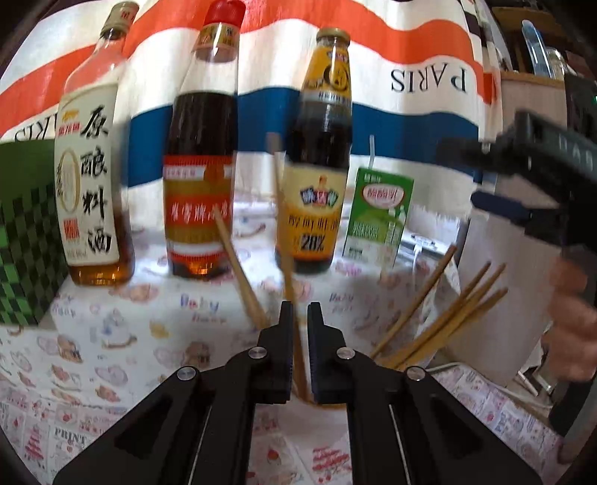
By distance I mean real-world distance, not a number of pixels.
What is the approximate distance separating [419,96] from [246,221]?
272 millimetres

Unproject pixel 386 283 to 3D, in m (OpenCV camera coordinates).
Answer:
(0.103, 0.040, 0.249)

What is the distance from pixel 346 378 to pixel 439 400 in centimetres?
3.4

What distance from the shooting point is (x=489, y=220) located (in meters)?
0.259

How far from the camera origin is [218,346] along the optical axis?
0.181 meters

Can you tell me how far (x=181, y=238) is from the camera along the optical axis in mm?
164

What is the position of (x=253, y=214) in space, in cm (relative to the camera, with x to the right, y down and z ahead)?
(-5.3, -4.3, 27.8)

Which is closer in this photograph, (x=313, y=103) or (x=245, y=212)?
(x=313, y=103)

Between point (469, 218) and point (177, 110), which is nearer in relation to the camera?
point (177, 110)

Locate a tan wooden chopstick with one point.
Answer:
(287, 269)

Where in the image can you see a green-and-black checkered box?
(26, 253)

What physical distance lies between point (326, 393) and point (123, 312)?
0.506 feet

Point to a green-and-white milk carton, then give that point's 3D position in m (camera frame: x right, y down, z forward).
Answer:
[377,216], at (0.090, -0.036, 0.244)

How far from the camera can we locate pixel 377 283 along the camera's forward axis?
24.0 cm

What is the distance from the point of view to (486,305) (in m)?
0.116

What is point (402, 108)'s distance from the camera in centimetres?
23.6

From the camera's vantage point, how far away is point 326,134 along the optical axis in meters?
0.171

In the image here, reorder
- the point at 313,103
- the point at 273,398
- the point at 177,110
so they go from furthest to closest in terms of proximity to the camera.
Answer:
the point at 313,103 > the point at 177,110 > the point at 273,398

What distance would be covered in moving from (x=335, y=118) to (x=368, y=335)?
9.95 inches

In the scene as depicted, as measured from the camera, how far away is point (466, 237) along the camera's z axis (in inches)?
12.00
